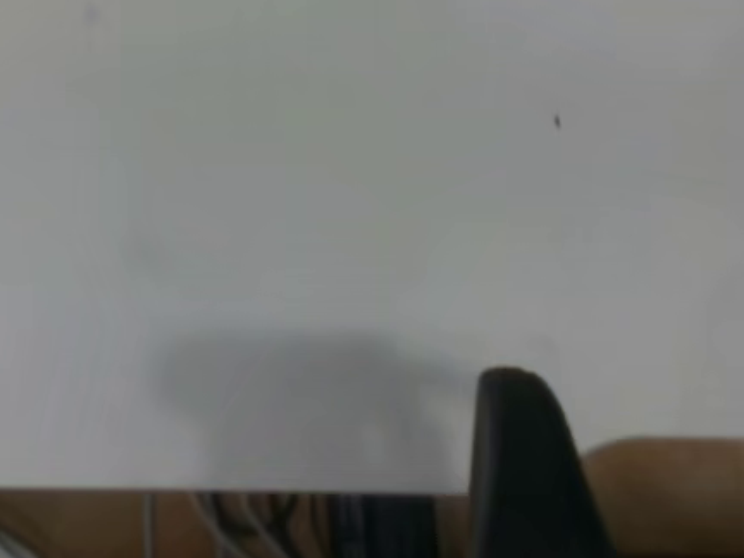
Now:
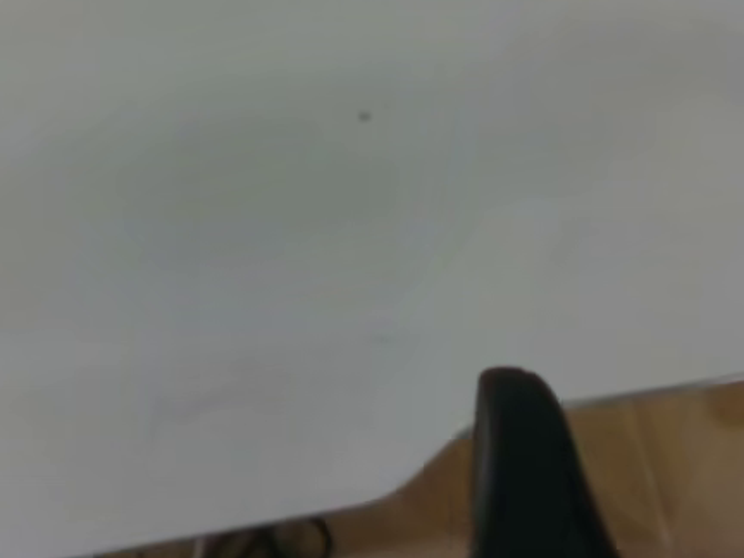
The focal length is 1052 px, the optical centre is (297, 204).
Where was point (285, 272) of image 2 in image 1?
[453, 268]
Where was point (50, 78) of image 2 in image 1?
[254, 33]
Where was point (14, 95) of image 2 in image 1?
[218, 46]
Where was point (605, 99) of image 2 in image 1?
out of view
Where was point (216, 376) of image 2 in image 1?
[373, 356]
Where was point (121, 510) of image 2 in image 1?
[273, 461]
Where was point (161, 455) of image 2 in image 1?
[314, 419]
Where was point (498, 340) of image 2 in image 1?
[649, 370]
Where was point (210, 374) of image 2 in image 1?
[369, 353]
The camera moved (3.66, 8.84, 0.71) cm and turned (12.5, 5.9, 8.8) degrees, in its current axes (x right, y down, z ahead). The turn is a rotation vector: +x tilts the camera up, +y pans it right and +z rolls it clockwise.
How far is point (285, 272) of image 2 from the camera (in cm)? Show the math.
Match in image 1: (453, 268)
Lens distortion: small
With the camera's turn undone = (453, 268) rotated by (-12.5, -5.9, -8.8) degrees = (373, 485)
Parallax in y = 485 − 272 = 213 px
Pixels from centre = 485 − 204 = 281 px
Depth = (focal length × move down − pixels from centre × move ahead) ÷ parallax = (1052 × 8.84 − 281 × 0.71) ÷ 213 = (9299.68 − 199.51) ÷ 213 = 9100.17 ÷ 213 = 42.7 cm
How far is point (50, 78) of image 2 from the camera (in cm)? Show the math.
Match in image 1: (254, 33)
Lens distortion: small
With the camera's turn undone = (254, 33) rotated by (-12.5, -5.9, -8.8) degrees = (138, 280)
Parallax in y = 280 − 78 = 202 px
Pixels from centre = 280 − 204 = 76 px
Depth = (focal length × move down − pixels from centre × move ahead) ÷ parallax = (1052 × 8.84 − 76 × 0.71) ÷ 202 = (9299.68 − 53.96) ÷ 202 = 9245.72 ÷ 202 = 45.8 cm
